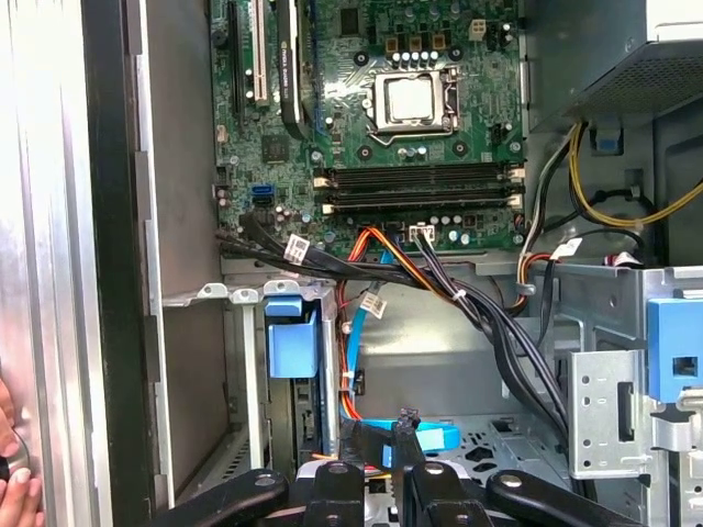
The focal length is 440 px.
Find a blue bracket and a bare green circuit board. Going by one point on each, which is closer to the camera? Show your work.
Blue bracket: at (674, 318), depth ≈ 19.1 cm
Bare green circuit board: at (447, 110), depth ≈ 34.0 cm
Depths: 19.1 < 34.0
Answer: blue bracket
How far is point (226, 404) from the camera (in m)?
0.357
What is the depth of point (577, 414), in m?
0.203
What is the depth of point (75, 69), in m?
0.369
